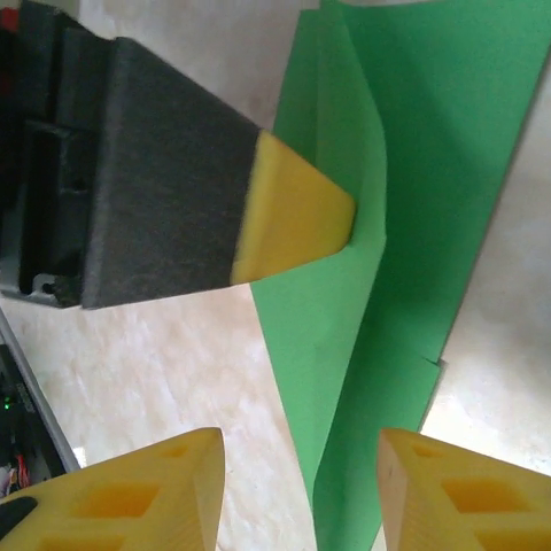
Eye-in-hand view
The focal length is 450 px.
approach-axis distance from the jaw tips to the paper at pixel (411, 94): 3.1 inches.
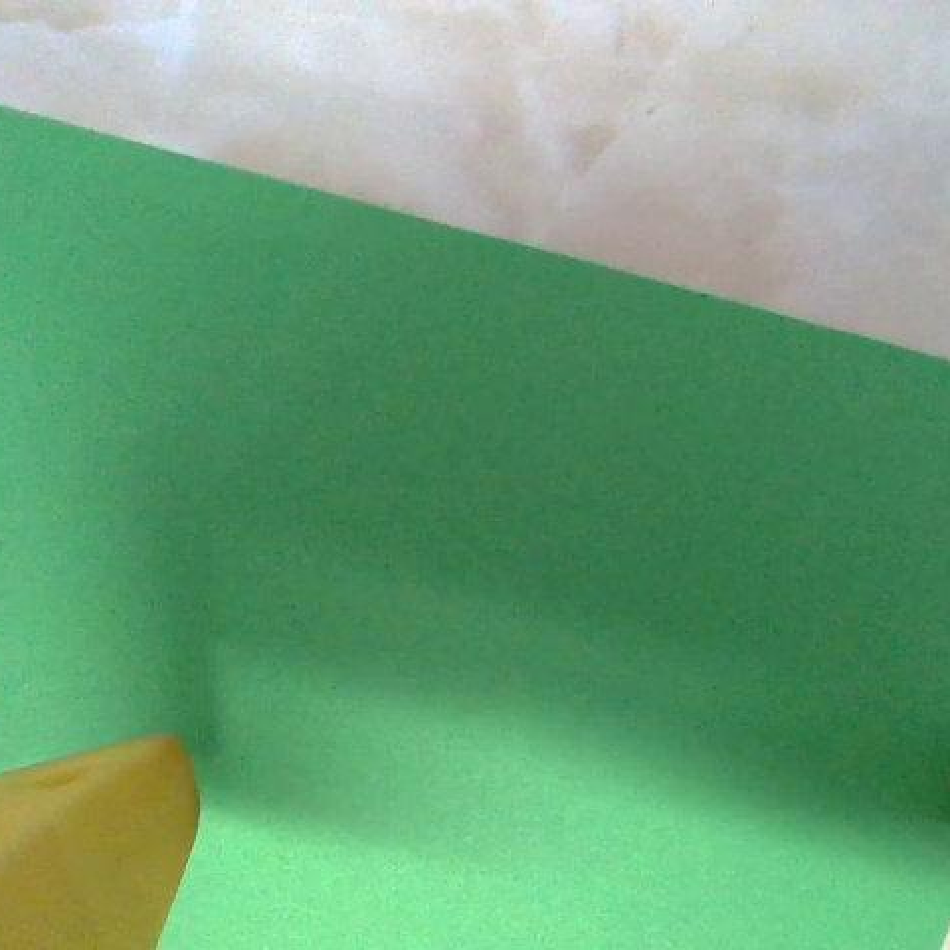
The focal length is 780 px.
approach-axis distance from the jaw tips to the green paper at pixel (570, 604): 0.4 inches.
